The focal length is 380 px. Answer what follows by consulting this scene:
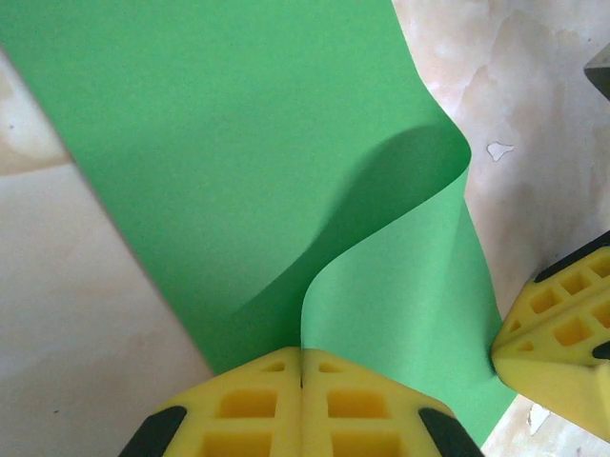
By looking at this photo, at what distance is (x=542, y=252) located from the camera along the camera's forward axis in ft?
0.517

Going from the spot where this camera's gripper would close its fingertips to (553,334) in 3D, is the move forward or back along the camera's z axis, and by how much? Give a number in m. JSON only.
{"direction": "forward", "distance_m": 0.030}

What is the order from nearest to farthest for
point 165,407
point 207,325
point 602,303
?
point 165,407
point 207,325
point 602,303

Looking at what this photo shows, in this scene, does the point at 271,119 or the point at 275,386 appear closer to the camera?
the point at 275,386

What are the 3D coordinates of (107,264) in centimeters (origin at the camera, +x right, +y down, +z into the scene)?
(-3.9, 0.7, 7.7)

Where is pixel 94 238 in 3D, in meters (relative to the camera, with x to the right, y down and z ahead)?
(-0.041, 0.001, 0.075)

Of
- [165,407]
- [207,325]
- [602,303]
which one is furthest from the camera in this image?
[602,303]

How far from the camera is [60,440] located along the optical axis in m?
0.074

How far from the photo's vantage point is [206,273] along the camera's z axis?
87mm

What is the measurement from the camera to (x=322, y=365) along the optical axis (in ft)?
0.270

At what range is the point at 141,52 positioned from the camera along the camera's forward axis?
0.078 meters

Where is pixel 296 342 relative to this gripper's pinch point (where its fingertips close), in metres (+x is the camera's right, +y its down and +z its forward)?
(-0.001, -0.005, 0.005)

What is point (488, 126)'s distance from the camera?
0.449ft

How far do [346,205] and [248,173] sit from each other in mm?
30

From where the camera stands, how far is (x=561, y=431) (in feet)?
0.556

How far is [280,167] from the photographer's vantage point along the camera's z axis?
0.095 meters

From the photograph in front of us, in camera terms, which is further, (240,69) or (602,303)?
(602,303)

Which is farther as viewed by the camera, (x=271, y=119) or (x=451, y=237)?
(x=451, y=237)

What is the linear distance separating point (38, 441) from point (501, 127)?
0.165m

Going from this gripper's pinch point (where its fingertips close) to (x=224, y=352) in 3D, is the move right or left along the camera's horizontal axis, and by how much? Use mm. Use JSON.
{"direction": "left", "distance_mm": 19}

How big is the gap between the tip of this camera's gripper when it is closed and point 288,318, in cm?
1.3

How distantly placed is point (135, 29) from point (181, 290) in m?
0.057

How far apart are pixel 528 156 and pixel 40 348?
171mm

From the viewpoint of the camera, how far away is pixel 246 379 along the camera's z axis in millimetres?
75

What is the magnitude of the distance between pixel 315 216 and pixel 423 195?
41 mm

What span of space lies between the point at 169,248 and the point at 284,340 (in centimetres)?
3.8

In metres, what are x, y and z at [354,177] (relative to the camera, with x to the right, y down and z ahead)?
(0.016, -0.015, 0.107)
